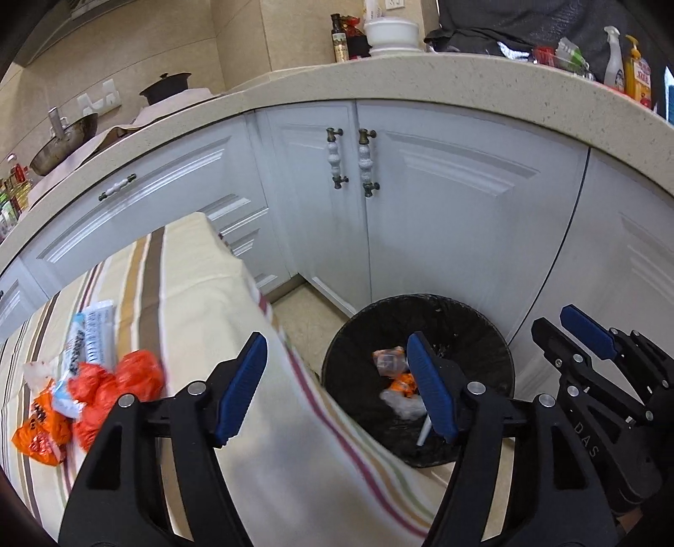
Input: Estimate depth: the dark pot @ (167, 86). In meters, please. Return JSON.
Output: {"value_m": 0.540}
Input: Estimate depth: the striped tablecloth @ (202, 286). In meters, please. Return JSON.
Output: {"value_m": 0.223}
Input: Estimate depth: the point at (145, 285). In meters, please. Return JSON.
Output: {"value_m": 0.239}
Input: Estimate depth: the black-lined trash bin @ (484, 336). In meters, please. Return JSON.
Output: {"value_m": 0.341}
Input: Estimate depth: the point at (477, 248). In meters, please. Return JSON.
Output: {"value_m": 0.324}
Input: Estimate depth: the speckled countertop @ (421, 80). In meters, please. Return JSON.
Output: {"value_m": 0.219}
